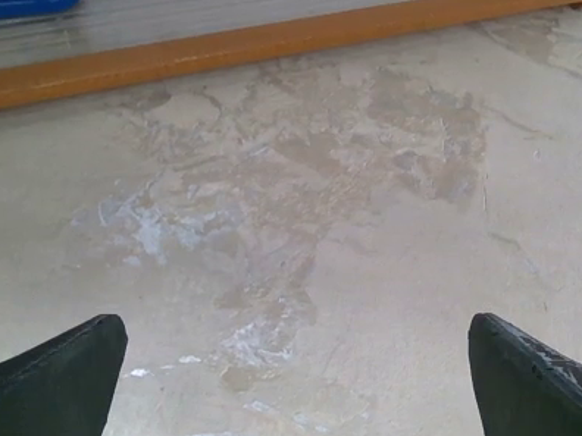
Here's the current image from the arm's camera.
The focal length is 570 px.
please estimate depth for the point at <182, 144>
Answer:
It's about 12.1 inches away.
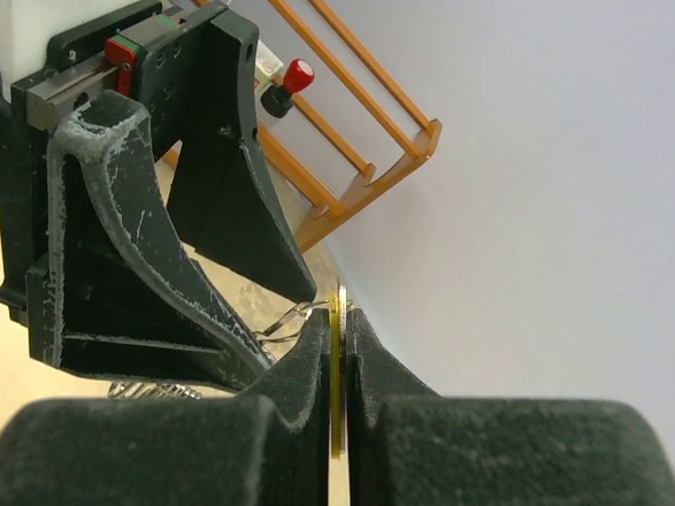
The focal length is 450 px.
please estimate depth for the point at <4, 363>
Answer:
It's about 16.4 inches away.
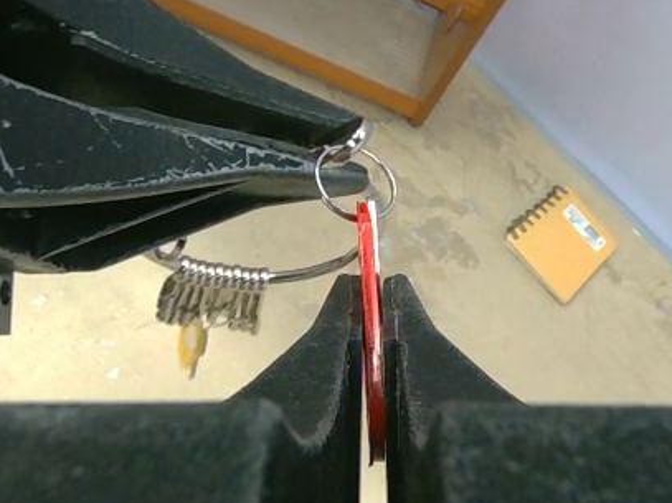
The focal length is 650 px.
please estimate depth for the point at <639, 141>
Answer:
It's about 25.1 inches away.
